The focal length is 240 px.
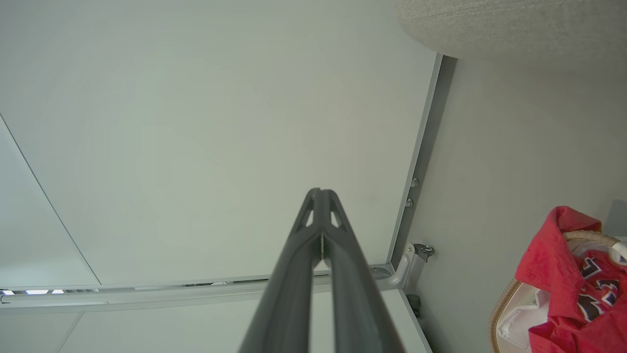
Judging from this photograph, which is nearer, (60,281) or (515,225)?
(515,225)

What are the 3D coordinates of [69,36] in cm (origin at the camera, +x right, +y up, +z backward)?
(-56.3, 32.4, -52.7)

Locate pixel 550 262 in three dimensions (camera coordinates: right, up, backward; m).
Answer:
(0.290, -0.106, -0.281)

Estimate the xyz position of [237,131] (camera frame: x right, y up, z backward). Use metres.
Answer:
(-0.213, 0.125, -0.686)

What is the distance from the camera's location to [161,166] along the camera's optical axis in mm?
705

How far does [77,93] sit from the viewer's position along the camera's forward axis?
58.5 centimetres

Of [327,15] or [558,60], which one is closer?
[558,60]

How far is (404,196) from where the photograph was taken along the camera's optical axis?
86.2cm

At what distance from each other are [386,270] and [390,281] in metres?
0.115

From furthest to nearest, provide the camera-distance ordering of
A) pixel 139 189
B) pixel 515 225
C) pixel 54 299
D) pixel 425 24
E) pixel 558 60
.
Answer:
pixel 54 299
pixel 139 189
pixel 515 225
pixel 425 24
pixel 558 60

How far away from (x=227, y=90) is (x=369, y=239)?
2.369 feet

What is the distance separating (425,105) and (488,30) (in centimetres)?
52.9

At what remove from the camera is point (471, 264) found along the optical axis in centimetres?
64.3

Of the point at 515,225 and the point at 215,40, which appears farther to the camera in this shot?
the point at 215,40

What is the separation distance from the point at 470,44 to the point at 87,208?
104.0cm

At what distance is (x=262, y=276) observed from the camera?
0.979m

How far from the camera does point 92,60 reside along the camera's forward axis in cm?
55.7

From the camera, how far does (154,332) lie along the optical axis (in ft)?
2.523

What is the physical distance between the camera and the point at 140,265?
0.890m

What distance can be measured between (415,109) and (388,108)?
8.4cm

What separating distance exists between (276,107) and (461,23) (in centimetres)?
50.0

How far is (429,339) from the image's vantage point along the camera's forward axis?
84.8 cm

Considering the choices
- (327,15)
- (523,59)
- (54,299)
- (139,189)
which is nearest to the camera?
(523,59)
